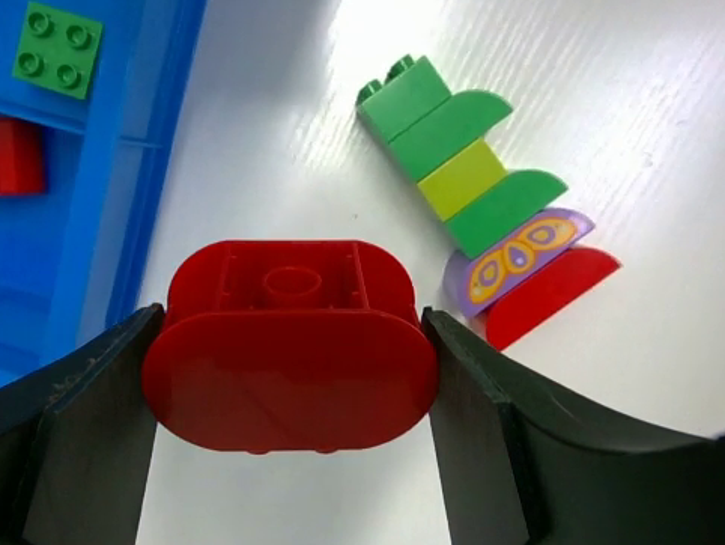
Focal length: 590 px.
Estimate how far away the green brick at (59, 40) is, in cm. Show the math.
Real size ≈ 3.1 cm
Edges: (46, 88), (68, 13)
Size in pixels = sqrt((68 - 46)^2 + (88 - 13)^2) = 78 px
Depth = focal length * real size / size in pixels = 590 * 3.1 / 78 = 23.4 cm
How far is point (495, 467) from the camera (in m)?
0.088
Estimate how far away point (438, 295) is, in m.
0.270
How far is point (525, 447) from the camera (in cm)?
7.6
